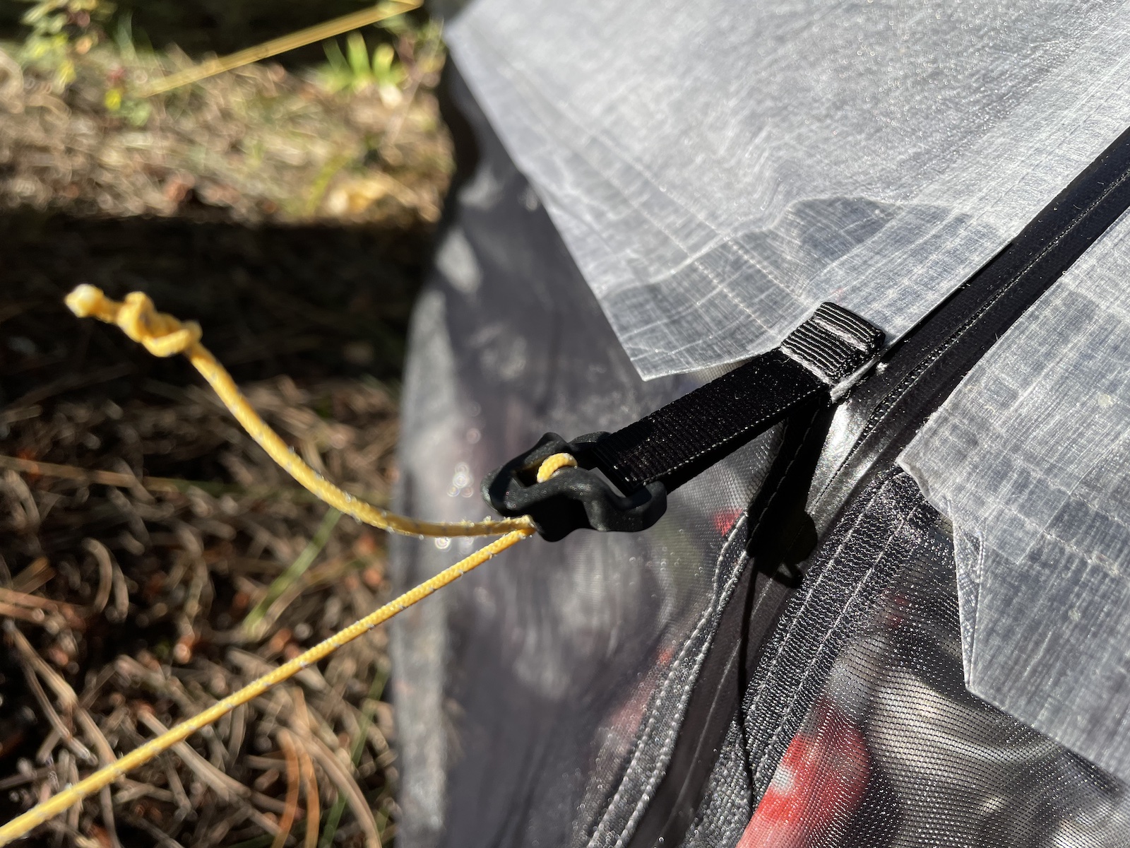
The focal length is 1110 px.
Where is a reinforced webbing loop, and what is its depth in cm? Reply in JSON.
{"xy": [686, 432], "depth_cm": 19.2}
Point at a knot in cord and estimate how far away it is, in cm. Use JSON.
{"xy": [137, 320], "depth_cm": 17.2}
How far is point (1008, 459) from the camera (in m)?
0.185
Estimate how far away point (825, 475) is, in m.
0.201
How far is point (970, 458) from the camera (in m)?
0.186
